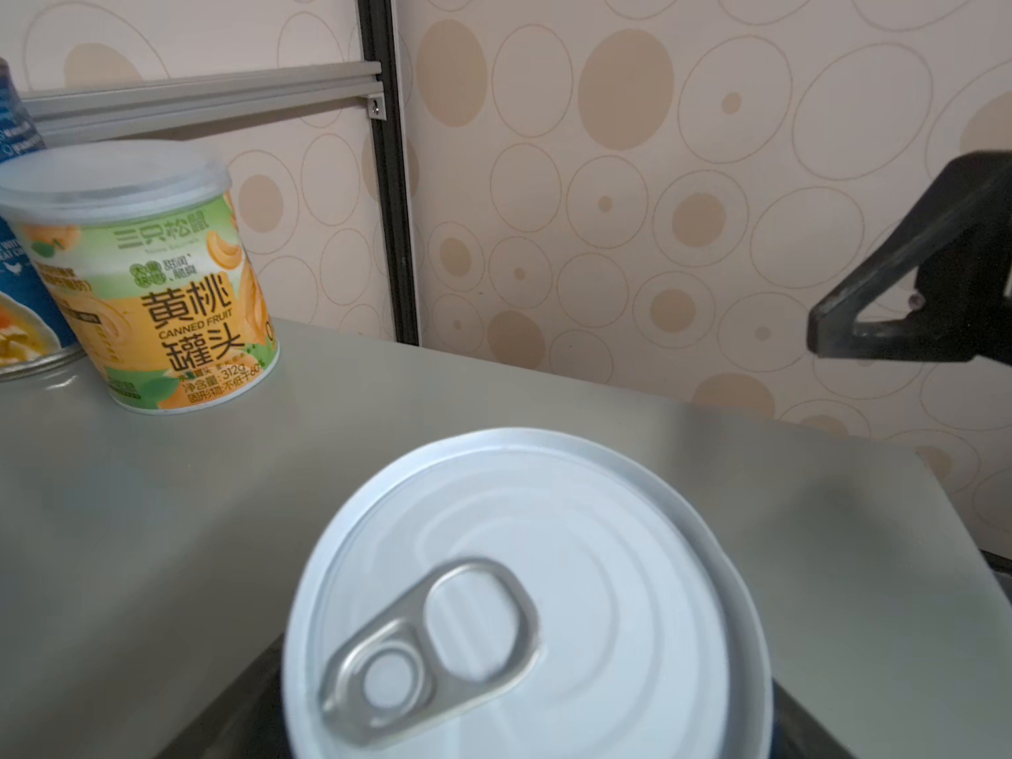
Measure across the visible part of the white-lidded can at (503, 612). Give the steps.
Actual size ≈ 7.4 cm
Edge pixels: (292, 612), (756, 612)
Size in the image = 756 − 292 = 464 px
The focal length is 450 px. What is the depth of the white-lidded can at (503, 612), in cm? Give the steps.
Depth = focal length × actual size ÷ size in the image = 450 × 7.4 ÷ 464 = 7.2 cm
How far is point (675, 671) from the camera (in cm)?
6.7
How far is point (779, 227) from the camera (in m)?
0.496
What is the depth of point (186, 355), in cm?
18.6
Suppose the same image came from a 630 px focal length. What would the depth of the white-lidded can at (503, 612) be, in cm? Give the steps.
Depth = focal length × actual size ÷ size in the image = 630 × 7.4 ÷ 464 = 10.0 cm
